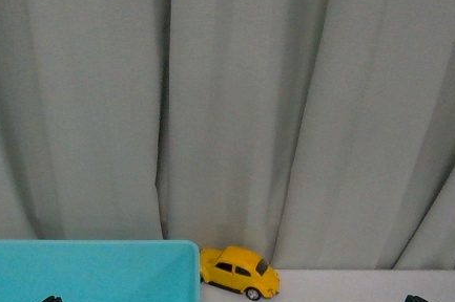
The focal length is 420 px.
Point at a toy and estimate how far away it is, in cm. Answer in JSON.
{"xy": [234, 268], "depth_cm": 45.6}
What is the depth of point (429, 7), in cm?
34.5
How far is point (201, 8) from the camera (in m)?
0.34
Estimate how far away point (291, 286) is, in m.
0.49
